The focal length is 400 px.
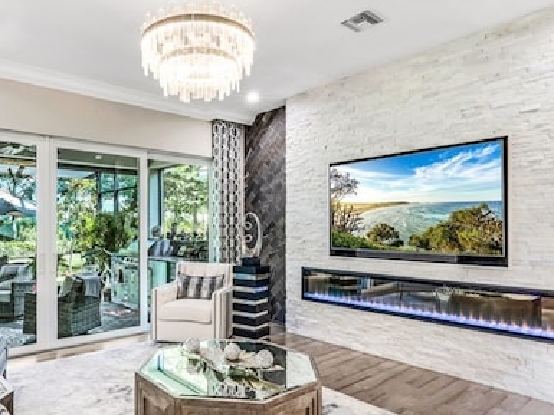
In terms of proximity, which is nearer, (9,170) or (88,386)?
(88,386)

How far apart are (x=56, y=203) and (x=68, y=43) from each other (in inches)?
66.2

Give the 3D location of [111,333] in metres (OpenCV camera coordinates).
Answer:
(-2.03, 1.55, 4.59)

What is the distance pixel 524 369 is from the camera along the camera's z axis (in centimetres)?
355

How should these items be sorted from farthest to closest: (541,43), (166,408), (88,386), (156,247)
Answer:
(156,247) → (541,43) → (88,386) → (166,408)

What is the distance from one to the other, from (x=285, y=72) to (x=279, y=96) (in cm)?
79

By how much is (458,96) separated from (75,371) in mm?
4315

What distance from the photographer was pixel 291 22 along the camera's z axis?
11.7ft

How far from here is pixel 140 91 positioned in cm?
481

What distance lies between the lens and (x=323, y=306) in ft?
16.2

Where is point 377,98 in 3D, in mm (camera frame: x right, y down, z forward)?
(1016, -1134, 4627)

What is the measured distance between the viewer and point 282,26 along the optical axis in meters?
3.63

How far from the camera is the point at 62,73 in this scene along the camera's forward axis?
4156 mm

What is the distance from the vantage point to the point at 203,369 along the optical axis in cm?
242

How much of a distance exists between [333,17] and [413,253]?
7.58 feet

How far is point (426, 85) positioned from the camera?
169 inches

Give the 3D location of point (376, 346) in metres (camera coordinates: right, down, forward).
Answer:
(1.03, 1.50, 4.42)

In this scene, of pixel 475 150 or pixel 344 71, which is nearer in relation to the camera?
pixel 475 150

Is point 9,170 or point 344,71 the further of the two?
point 344,71

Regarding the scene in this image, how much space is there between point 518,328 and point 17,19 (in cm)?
482

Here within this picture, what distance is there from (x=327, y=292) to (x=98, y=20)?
145 inches

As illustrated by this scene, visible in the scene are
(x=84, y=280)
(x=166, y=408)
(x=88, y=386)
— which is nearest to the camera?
(x=166, y=408)

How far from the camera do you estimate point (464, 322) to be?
3909 mm
